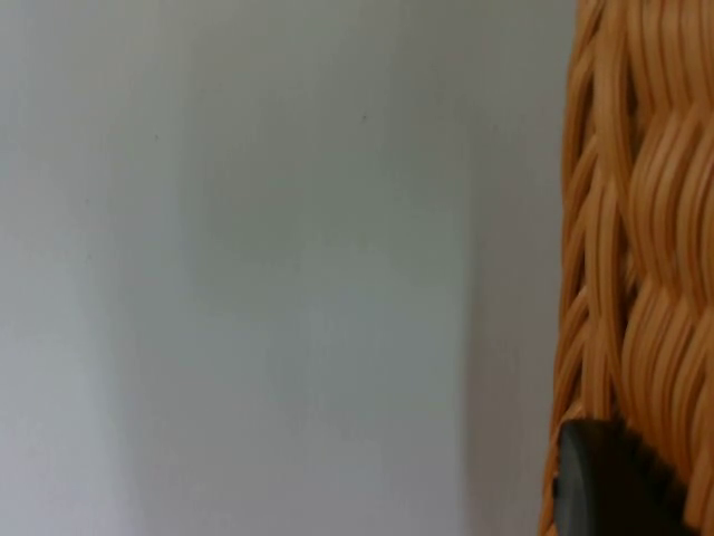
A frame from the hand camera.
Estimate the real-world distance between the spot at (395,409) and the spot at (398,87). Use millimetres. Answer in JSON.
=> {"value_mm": 103}
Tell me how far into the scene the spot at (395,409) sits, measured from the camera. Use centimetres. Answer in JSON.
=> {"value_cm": 22.9}
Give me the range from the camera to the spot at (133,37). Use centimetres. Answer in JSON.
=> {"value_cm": 16.7}
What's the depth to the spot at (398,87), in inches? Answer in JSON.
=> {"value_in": 7.8}
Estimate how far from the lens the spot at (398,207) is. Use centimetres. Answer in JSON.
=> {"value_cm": 21.0}
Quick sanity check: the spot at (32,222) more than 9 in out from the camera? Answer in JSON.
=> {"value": false}
